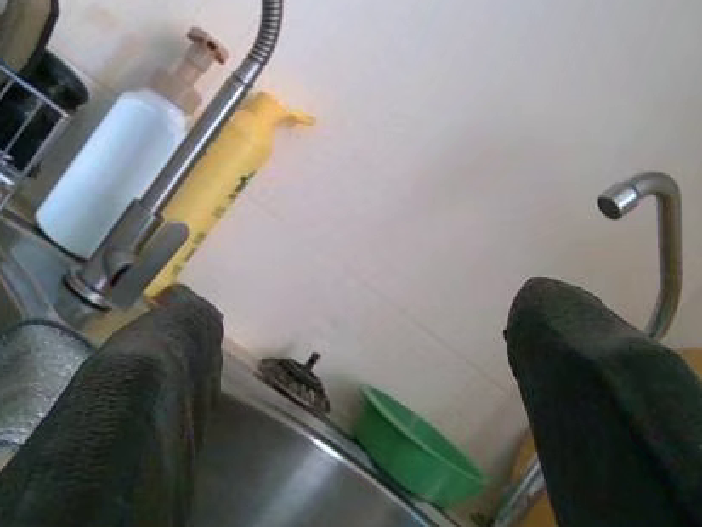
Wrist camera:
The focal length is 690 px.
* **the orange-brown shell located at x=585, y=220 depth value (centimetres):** No orange-brown shell visible.
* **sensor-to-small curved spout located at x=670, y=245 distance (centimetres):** 57.9
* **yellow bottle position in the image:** x=215, y=196
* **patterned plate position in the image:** No patterned plate in view.
